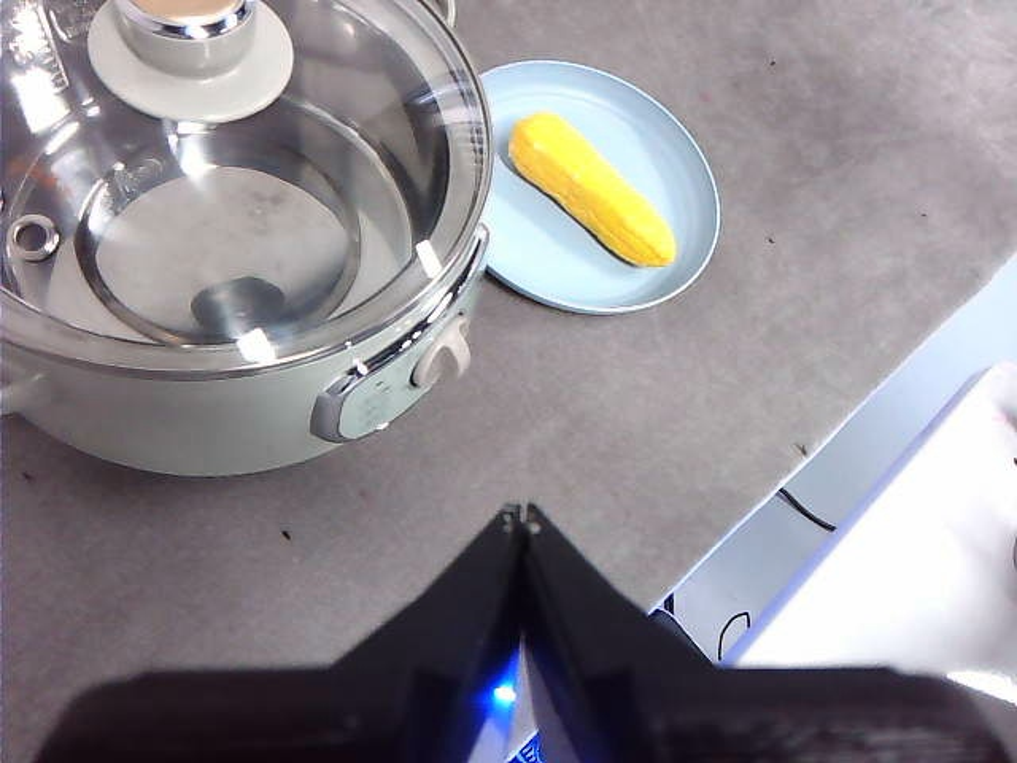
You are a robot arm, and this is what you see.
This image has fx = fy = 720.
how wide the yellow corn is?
about 4.0 centimetres
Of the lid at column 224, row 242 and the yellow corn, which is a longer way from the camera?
the yellow corn
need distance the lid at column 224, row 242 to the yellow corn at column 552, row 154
about 20.7 centimetres
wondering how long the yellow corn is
about 13.0 centimetres
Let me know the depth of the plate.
about 46.9 centimetres
